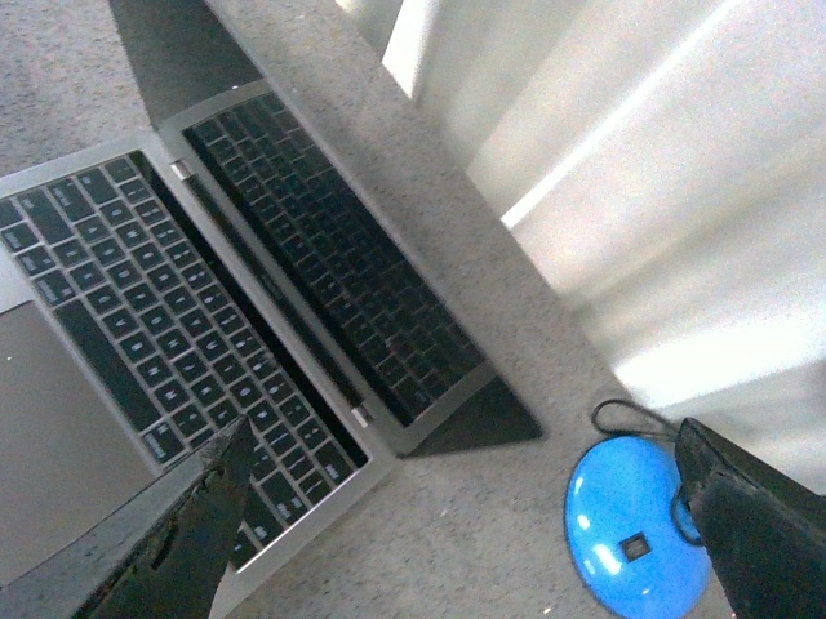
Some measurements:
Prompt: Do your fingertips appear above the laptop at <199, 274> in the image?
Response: No.

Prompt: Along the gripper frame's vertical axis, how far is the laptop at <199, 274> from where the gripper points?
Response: Down by 7.9 cm.

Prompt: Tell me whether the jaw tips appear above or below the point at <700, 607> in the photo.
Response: Above.

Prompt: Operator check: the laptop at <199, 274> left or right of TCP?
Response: Left.

